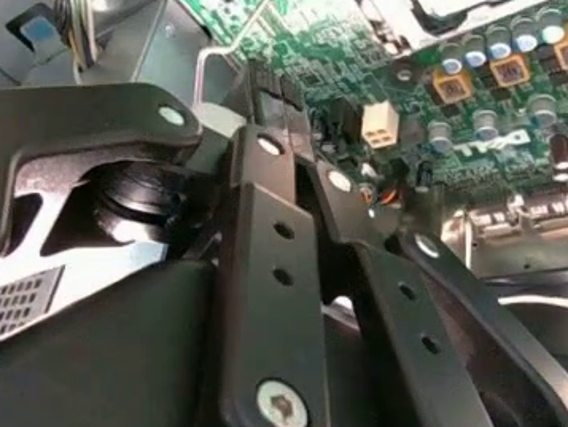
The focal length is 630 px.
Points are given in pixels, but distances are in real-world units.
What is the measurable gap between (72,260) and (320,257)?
4.4 centimetres

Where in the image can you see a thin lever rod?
(248, 26)

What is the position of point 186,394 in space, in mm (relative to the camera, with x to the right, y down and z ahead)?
(-11, 20, 71)

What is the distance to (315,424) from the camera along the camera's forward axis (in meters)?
0.069

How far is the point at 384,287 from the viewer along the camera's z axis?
0.100 meters

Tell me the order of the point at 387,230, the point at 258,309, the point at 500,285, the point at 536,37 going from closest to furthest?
the point at 258,309
the point at 387,230
the point at 536,37
the point at 500,285

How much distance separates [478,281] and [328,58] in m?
0.117

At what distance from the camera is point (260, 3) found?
0.202 metres

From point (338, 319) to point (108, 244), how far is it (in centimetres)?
4.2

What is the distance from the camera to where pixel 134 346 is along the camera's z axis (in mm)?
72

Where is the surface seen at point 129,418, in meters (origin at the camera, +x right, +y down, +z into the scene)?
(-0.016, 0.021, 0.064)

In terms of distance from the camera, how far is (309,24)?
8.32 inches

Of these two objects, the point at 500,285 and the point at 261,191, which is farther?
the point at 500,285

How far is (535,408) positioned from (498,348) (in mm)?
11

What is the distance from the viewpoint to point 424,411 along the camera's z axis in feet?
0.261

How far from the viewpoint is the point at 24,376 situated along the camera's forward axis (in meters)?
0.061

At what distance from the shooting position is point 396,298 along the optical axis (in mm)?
99

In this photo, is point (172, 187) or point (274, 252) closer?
point (274, 252)
